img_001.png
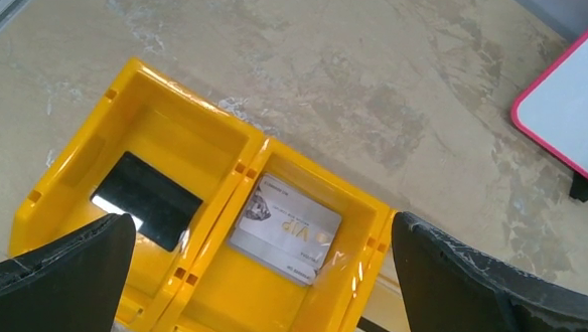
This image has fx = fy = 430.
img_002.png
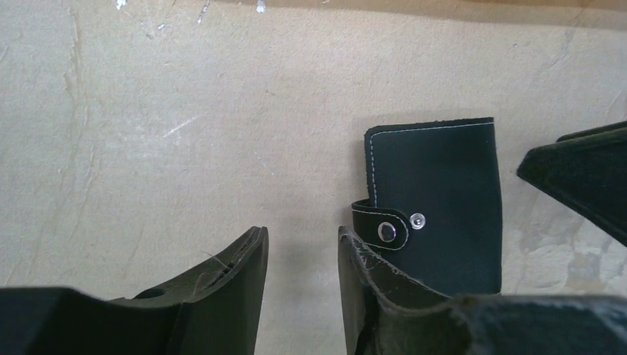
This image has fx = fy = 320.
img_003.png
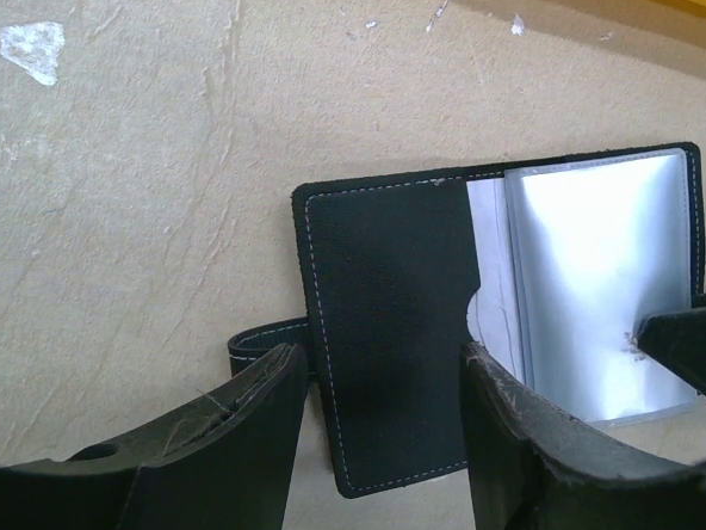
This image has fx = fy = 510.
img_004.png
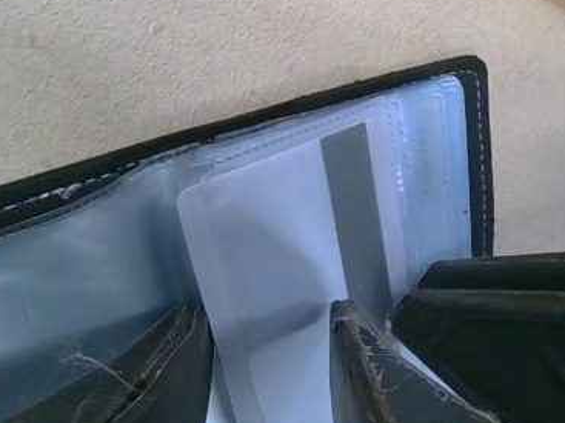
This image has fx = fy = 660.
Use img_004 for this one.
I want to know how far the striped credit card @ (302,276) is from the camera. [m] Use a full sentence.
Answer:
The range from the camera to the striped credit card @ (302,276) is 0.152 m.
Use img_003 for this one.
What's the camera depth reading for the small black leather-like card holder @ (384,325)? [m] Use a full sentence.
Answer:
The small black leather-like card holder @ (384,325) sits 0.167 m from the camera.
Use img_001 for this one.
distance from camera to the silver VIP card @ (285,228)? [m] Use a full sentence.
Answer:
Measured from the camera, the silver VIP card @ (285,228) is 0.396 m away.
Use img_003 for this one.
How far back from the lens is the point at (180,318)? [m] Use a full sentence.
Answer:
The point at (180,318) appears at a camera distance of 0.167 m.
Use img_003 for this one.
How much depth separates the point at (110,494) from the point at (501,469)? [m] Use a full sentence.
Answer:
Depth-wise, the point at (501,469) exceeds the point at (110,494) by 0.032 m.
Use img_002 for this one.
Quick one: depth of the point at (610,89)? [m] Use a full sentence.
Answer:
Measured from the camera, the point at (610,89) is 0.201 m away.
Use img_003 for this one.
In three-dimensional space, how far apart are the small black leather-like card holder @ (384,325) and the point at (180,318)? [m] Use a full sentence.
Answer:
A string stretched from the small black leather-like card holder @ (384,325) to the point at (180,318) would measure 0.064 m.
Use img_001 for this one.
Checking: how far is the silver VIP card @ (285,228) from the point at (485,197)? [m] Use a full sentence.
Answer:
The 3D distance between the silver VIP card @ (285,228) and the point at (485,197) comes to 0.237 m.
